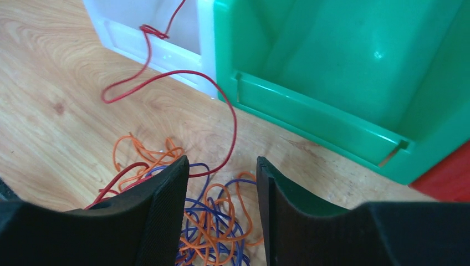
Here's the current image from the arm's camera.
From the viewpoint of someone looking back toward the camera, is the green bin seen at 346,69 on their right or left?
A. right B. left

B

Turning the picture 90 degrees anticlockwise into portrait, which half would hold the green bin seen at 346,69, the bottom or top?
A. top B. bottom

A

